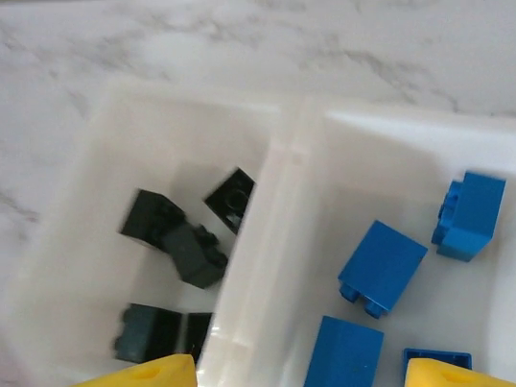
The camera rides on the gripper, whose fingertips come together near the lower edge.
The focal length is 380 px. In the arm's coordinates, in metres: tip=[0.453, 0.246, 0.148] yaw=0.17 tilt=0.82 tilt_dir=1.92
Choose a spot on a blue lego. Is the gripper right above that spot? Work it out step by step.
Blue lego: pixel (347, 348)
Going straight down, the gripper lands at: (339, 378)
Error right in the picture ~ 0.005 m
Error up in the picture ~ 0.014 m
Picture right, in the arm's axes = (cos(yaw), sin(yaw)) = (cos(0.17), sin(0.17)) = (0.986, 0.169)
Picture up, in the arm's axes = (-sin(yaw), cos(yaw)) = (-0.169, 0.986)
Move = error right * picture right + error up * picture up = 0.005 * (0.986, 0.169) + 0.014 * (-0.169, 0.986) = (0.003, 0.015) m
New position = tip + move = (0.453, 0.246) + (0.003, 0.015) = (0.456, 0.261) m
Distance to move = sqrt(0.003**2 + 0.015**2) = 0.015 m
Lined up (within 0.02 m)? 0.015 < 0.02, so yes
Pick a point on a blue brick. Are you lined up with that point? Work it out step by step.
Blue brick: pixel (468, 213)
Going straight down, the gripper lands at: (339, 378)
Error right in the picture ~ 0.066 m
Error up in the picture ~ 0.075 m
Picture right, in the arm's axes = (cos(yaw), sin(yaw)) = (cos(0.17), sin(0.17)) = (0.986, 0.169)
Picture up, in the arm's axes = (-sin(yaw), cos(yaw)) = (-0.169, 0.986)
Move = error right * picture right + error up * picture up = 0.066 * (0.986, 0.169) + 0.075 * (-0.169, 0.986) = (0.052, 0.085) m
New position = tip + move = (0.453, 0.246) + (0.052, 0.085) = (0.505, 0.331) m
Distance to move = sqrt(0.052**2 + 0.085**2) = 0.100 m
Lined up (within 0.02 m)? 0.100 >= 0.02, so no
